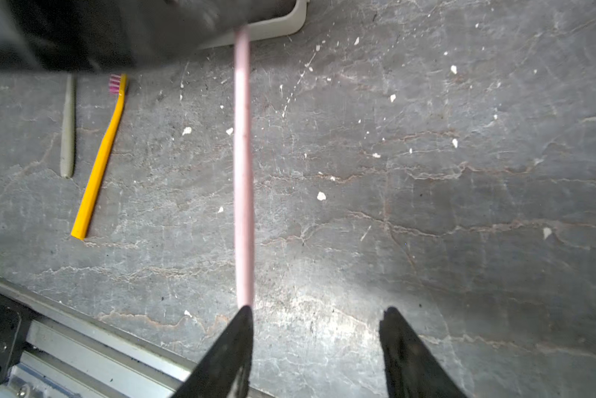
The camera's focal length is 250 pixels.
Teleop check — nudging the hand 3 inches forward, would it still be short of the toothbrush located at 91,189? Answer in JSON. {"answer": true}
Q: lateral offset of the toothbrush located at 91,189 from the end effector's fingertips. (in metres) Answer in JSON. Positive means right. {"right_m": -0.254}
